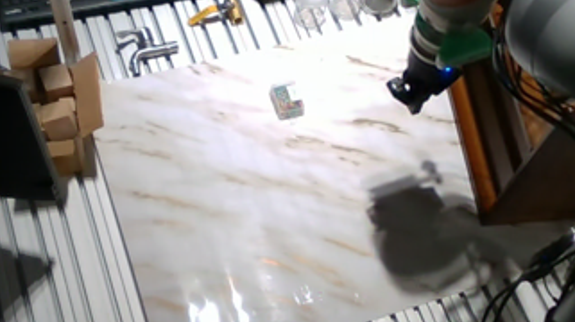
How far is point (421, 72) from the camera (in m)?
1.206
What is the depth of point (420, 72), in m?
1.208
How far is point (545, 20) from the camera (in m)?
0.851
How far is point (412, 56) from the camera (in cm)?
120.6
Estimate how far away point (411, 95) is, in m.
1.291
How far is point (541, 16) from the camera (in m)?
0.855
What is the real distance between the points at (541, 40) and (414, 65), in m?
0.366
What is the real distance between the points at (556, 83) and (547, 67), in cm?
2.1
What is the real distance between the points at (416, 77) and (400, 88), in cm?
3.3
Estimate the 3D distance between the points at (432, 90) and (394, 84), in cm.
6.9
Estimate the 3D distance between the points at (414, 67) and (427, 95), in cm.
9.8
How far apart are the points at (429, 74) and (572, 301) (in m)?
0.421
